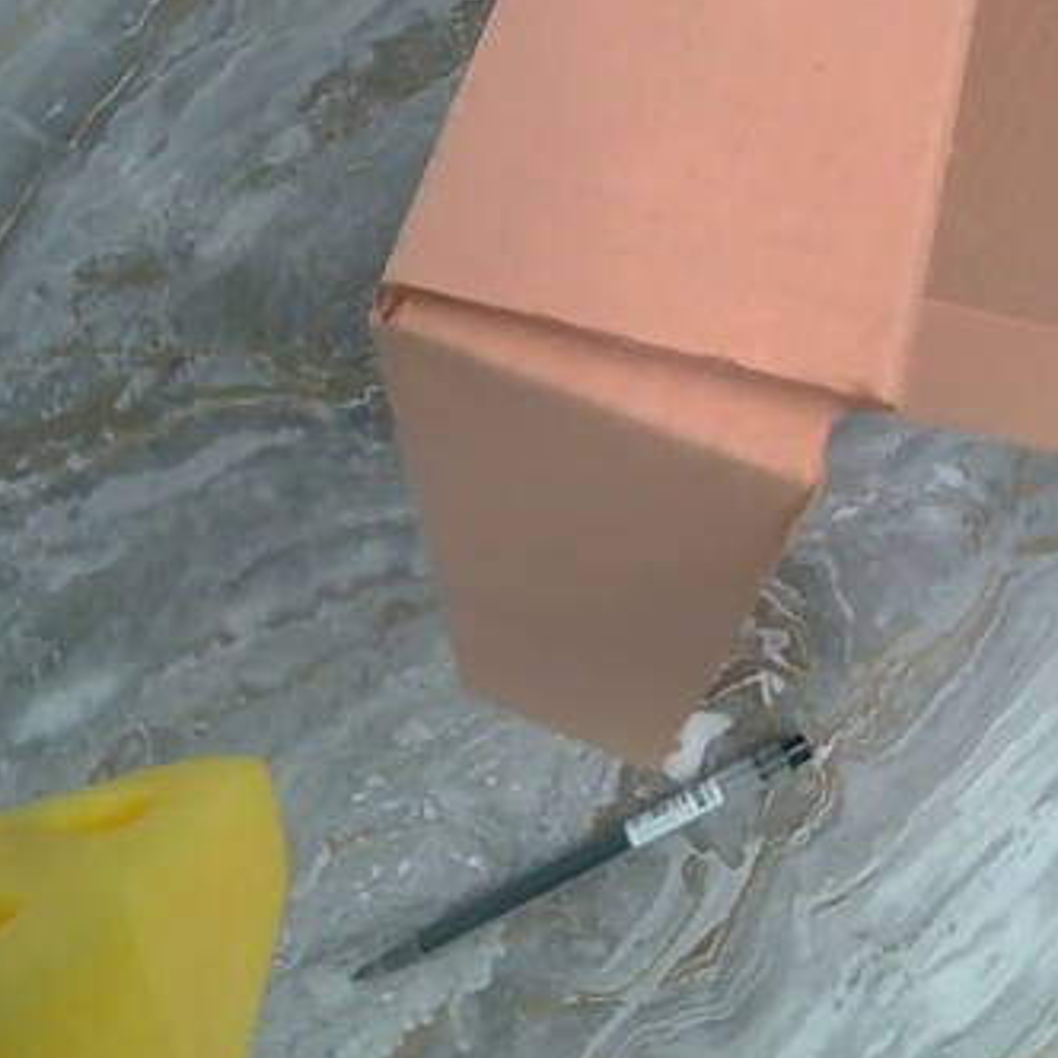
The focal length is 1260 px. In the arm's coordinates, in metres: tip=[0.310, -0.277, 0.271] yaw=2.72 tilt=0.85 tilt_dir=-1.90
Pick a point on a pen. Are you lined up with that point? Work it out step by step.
Pen: pixel (788, 753)
Spot straight below the gripper: (820, 869)
Error right in the image: about -0.007 m
Error up in the image: about 0.029 m
Image right, in the arm's axes = (cos(yaw), sin(yaw)) = (cos(2.72), sin(2.72)) = (-0.912, 0.409)
Image up, in the arm's axes = (-sin(yaw), cos(yaw)) = (-0.409, -0.912)
Move = error right * image right + error up * image up = -0.007 * (-0.912, 0.409) + 0.029 * (-0.409, -0.912) = (-0.005, -0.029) m
Target = tip + move = (0.310, -0.277) + (-0.005, -0.029) = (0.305, -0.306) m
Distance to move = sqrt((-0.005)^2 + (-0.029)^2) = 0.029 m
Lined up (within 0.02 m)? 0.029 >= 0.02, so no
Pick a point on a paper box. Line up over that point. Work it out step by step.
Paper box: pixel (1014, 52)
Spot straight below the gripper: (820, 869)
Error right in the image: about 0.040 m
Error up in the image: about 0.114 m
Image right, in the arm's axes = (cos(yaw), sin(yaw)) = (cos(2.72), sin(2.72)) = (-0.912, 0.409)
Image up, in the arm's axes = (-sin(yaw), cos(yaw)) = (-0.409, -0.912)
Move = error right * image right + error up * image up = 0.040 * (-0.912, 0.409) + 0.114 * (-0.409, -0.912) = (-0.083, -0.088) m
Target = tip + move = (0.310, -0.277) + (-0.083, -0.088) = (0.227, -0.365) m
Distance to move = sqrt((-0.083)^2 + (-0.088)^2) = 0.121 m
Lined up before the move (within 0.02 m)? 0.121 >= 0.02, so no
